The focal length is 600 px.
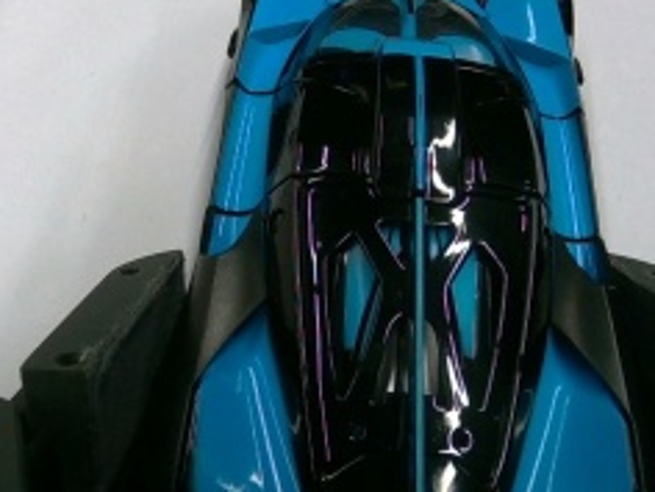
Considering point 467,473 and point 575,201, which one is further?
point 575,201

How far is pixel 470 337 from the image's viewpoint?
0.07 meters

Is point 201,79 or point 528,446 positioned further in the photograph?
point 201,79

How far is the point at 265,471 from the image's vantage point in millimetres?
66

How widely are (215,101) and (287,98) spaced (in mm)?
51

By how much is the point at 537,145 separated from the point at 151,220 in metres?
0.07

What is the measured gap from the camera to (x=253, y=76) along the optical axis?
9.6cm

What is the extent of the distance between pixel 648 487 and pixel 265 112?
0.07 m

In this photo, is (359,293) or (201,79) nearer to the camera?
(359,293)

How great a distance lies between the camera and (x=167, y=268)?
8.6cm

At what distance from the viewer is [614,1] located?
15.9 centimetres

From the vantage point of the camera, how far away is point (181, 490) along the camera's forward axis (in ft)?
0.22

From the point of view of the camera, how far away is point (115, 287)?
8.0 centimetres

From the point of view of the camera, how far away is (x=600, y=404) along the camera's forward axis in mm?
71

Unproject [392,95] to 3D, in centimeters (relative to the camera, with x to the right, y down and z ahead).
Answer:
(0.9, -2.0, 8.2)

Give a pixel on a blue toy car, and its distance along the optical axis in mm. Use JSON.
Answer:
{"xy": [412, 265], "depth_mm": 73}

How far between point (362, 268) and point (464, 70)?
1.32 inches

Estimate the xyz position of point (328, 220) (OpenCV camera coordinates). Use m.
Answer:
(0.000, -0.003, 0.076)
